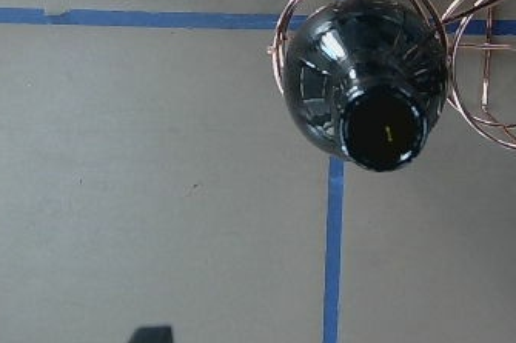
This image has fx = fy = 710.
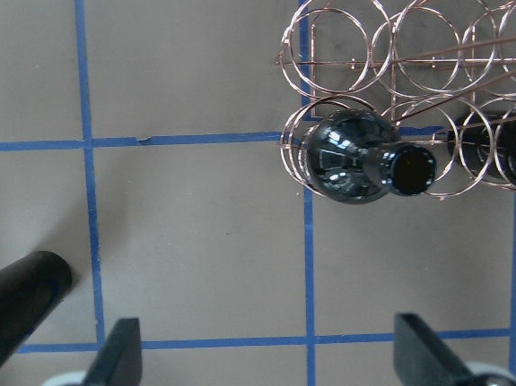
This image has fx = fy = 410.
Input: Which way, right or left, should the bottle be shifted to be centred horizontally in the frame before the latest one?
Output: left
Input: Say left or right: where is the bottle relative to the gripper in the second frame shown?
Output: right
